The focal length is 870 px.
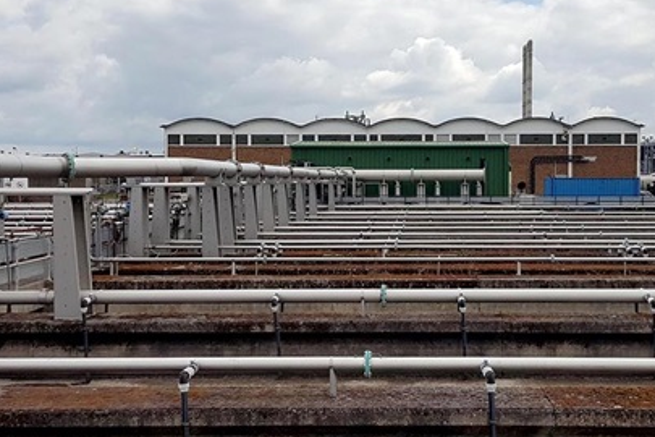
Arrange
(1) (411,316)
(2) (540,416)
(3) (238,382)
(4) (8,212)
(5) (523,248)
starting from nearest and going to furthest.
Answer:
(2) (540,416)
(3) (238,382)
(1) (411,316)
(5) (523,248)
(4) (8,212)

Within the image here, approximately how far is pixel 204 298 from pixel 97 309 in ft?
7.46

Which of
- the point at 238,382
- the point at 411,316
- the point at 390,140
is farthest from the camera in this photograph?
the point at 390,140

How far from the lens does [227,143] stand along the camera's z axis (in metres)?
53.9

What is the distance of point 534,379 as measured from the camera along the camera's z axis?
776cm

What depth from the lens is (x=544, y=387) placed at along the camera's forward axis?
6.88 meters

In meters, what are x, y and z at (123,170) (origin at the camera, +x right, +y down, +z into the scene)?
(-3.24, -0.76, 14.34)

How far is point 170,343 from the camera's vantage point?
987cm

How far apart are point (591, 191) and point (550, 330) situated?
38.2 metres

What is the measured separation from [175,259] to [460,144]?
32.0m

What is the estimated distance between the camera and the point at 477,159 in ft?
148

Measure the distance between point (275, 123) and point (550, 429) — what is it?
163 feet

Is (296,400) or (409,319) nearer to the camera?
(296,400)

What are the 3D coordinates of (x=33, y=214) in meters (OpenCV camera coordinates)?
(-9.58, -0.11, 29.55)

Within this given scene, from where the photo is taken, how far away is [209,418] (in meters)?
6.43

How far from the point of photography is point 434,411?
6.28 meters

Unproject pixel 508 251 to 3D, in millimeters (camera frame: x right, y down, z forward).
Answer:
(3637, 665, 17124)

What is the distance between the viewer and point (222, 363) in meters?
7.00

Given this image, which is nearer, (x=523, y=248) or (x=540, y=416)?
(x=540, y=416)

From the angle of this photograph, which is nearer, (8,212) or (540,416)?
(540,416)

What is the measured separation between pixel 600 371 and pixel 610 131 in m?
50.0

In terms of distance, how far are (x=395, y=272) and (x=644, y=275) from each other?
3713 millimetres

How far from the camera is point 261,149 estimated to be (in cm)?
5340
